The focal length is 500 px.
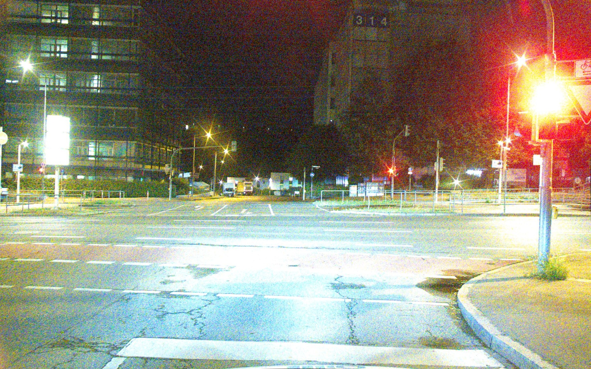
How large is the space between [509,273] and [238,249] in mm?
5932

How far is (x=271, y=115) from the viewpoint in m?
31.1

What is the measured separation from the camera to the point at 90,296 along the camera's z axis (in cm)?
664

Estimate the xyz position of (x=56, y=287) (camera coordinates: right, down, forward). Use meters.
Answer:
(-3.49, 1.45, 7.13)

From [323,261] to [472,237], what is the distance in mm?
7279

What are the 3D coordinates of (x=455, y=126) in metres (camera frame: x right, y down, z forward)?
(16.48, -5.56, 52.72)

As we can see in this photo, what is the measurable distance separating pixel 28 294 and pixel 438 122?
49329 mm

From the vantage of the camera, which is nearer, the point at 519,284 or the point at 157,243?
the point at 519,284

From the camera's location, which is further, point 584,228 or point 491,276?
point 584,228

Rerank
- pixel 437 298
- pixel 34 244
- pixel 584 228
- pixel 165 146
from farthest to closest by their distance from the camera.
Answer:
pixel 165 146 → pixel 584 228 → pixel 34 244 → pixel 437 298

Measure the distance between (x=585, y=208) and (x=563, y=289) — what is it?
23.4 meters

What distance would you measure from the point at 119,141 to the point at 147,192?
7931mm

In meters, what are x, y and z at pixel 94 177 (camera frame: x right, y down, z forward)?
(-22.33, -0.36, 54.00)

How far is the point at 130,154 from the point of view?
5891 centimetres

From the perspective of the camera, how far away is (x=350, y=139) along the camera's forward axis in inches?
2062

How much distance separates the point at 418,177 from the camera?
205 feet

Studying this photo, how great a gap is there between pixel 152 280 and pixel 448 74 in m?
51.0

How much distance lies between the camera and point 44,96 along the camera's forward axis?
58882 mm

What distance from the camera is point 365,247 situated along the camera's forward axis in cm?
1275

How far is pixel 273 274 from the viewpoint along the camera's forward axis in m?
8.66

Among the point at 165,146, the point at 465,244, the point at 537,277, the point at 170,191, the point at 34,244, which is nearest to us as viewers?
the point at 537,277

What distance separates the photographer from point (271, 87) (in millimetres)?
27596

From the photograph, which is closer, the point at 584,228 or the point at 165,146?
the point at 584,228
